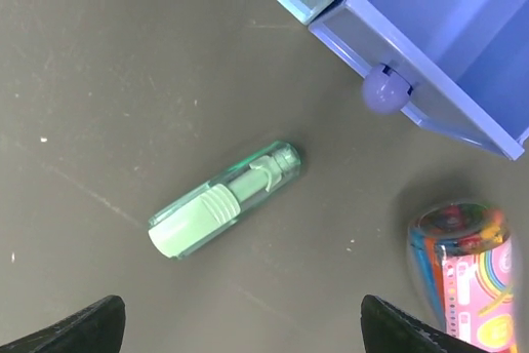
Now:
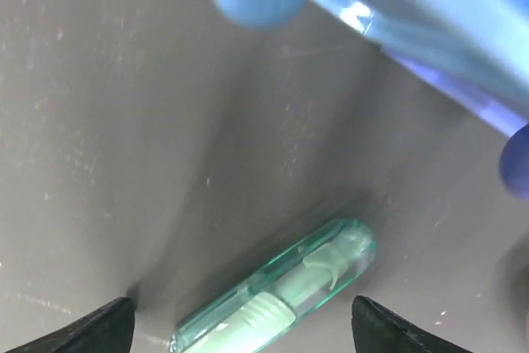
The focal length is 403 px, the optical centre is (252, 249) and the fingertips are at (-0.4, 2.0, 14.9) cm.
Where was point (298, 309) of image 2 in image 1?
[243, 204]
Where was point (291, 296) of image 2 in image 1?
[238, 190]
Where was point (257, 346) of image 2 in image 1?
[211, 230]
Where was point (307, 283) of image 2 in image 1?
[250, 182]
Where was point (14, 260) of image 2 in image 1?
[56, 138]
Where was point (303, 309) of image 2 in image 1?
[247, 205]
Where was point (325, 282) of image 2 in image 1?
[263, 184]
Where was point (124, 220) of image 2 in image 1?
[137, 120]
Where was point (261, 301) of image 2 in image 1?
[218, 191]
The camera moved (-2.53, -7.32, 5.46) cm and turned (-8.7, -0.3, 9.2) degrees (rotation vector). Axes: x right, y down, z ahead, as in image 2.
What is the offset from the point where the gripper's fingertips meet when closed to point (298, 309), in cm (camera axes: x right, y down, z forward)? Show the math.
Match in image 1: (243, 204)
Lens distortion: small
With the camera's turn undone = (243, 204) rotated by (8.7, 0.3, -9.2) degrees = (233, 143)
Shift in y = 143 − 309 = -166 px
Pixels from centre = 143 − 249 = -106 px
Depth = (focal length × move down − pixels from centre × move ahead) / shift = (403 × (-7.32) − (-106) × 5.46) / (-166) = (-2949.96 − (-578.76)) / (-166) = -2371.2 / (-166) = 14.3 cm
Right of the camera = (x − centre x) × depth / focal length = (298 − 252) × 14.3 / 403 = 1.6 cm
Down from the camera = (y − centre y) × depth / focal length = (309 − 249) × 14.3 / 403 = 2.1 cm
From the fingertips = (right, down, depth) − fingertips = (1.6, 2.1, 14.3) − (-0.4, 2.0, 14.9) = (2.0, 0.1, -0.6) cm
Between the fingers? maybe
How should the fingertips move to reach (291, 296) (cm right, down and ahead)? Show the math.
Match in image 1: (238, 190)
Lens distortion: small
With the camera's turn undone = (238, 190) rotated by (8.7, 0.3, -9.2) degrees = (225, 129)
Shift in y = 129 − 296 = -167 px
Pixels from centre = 129 − 249 = -120 px
Depth = (focal length × move down − pixels from centre × move ahead) / shift = (403 × (-7.32) − (-120) × 5.46) / (-167) = (-2949.96 − (-655.2)) / (-167) = -2294.76 / (-167) = 13.7 cm
Right of the camera = (x − centre x) × depth / focal length = (291 − 252) × 13.7 / 403 = 1.3 cm
Down from the camera = (y − centre y) × depth / focal length = (296 − 249) × 13.7 / 403 = 1.6 cm
From the fingertips = (right, down, depth) − fingertips = (1.3, 1.6, 13.7) − (-0.4, 2.0, 14.9) = (1.7, -0.4, -1.2) cm
Between the fingers? maybe
